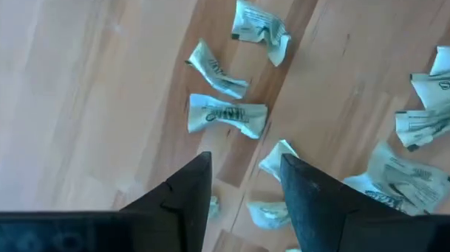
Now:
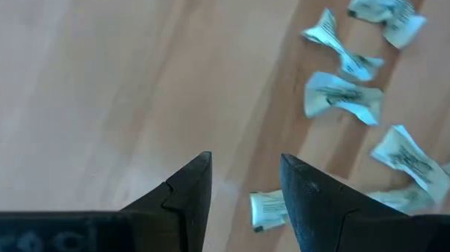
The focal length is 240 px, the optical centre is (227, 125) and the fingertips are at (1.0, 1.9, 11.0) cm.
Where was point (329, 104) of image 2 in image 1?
[208, 121]
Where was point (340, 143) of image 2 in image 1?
[229, 154]
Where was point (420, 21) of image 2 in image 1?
[286, 41]
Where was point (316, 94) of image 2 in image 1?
[202, 111]
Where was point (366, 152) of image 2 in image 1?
[256, 163]
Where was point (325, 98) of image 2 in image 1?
[206, 115]
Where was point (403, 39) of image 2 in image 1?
[278, 57]
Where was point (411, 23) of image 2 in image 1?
[282, 42]
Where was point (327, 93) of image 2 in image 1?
[211, 110]
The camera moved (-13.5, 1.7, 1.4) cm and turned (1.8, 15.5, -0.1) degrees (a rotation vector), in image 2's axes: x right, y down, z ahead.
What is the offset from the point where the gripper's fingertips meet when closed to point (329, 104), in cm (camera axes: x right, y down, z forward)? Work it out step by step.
Same point in image 1: (208, 121)
Lens distortion: small
Without the rotation = (208, 121) rotated by (-1.8, -15.5, 0.1) degrees = (140, 128)
Shift in x = 140 - 329 = -189 px
Pixels from centre = 140 - 227 = -87 px
Depth = (focal length * move right - pixels from centre * move ahead) / shift = (240 * (-13.5) - (-87) * 1.4) / (-189) = (-3240 - (-121.8)) / (-189) = -3118.2 / (-189) = 16.5 cm
Right of the camera = (x - centre x) * depth / focal length = (329 - 227) * 16.5 / 240 = 7.0 cm
Down from the camera = (y - centre y) * depth / focal length = (104 - 125) * 16.5 / 240 = -1.4 cm
Offset = (right, down, depth) - fingertips = (7.0, -1.4, 16.5) - (1.0, 1.9, 11.0) = (6.0, -3.3, 5.5) cm
Between the fingers? no
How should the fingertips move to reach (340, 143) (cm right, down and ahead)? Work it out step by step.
Same point in image 1: (229, 154)
Lens distortion: small
Without the rotation = (229, 154) rotated by (-1.8, -15.5, 0.1) degrees = (162, 163)
Shift in x = 162 - 340 = -178 px
Pixels from centre = 162 - 227 = -65 px
Depth = (focal length * move right - pixels from centre * move ahead) / shift = (240 * (-13.5) - (-65) * 1.4) / (-178) = (-3240 - (-91)) / (-178) = -3149 / (-178) = 17.7 cm
Right of the camera = (x - centre x) * depth / focal length = (340 - 227) * 17.7 / 240 = 8.3 cm
Down from the camera = (y - centre y) * depth / focal length = (143 - 125) * 17.7 / 240 = 1.3 cm
Offset = (right, down, depth) - fingertips = (8.3, 1.3, 17.7) - (1.0, 1.9, 11.0) = (7.3, -0.6, 6.7) cm
Between the fingers? no
